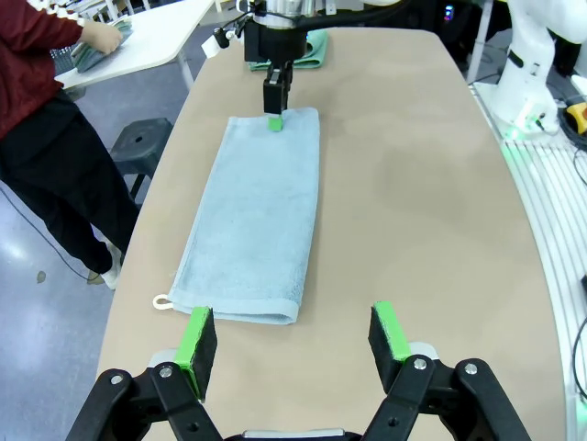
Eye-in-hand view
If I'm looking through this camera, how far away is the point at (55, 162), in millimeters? 727mm
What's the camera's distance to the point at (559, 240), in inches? 20.8in
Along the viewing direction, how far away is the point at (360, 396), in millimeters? 322mm
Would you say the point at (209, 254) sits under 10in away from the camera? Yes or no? no
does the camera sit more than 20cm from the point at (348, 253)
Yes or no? yes
